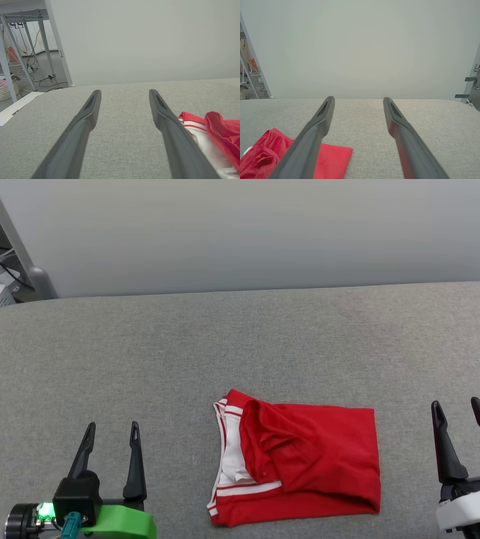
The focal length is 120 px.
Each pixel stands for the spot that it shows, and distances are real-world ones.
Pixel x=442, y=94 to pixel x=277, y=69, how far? 95.5 cm
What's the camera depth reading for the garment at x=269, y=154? 21.0 cm
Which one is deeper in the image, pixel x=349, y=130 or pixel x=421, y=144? pixel x=349, y=130
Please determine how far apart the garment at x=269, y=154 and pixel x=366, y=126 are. 22.2 cm
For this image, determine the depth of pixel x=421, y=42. 56.3 cm
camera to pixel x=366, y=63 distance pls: 63.8 cm
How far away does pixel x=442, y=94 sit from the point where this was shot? 65.6 cm
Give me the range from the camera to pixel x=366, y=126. 33.7 cm
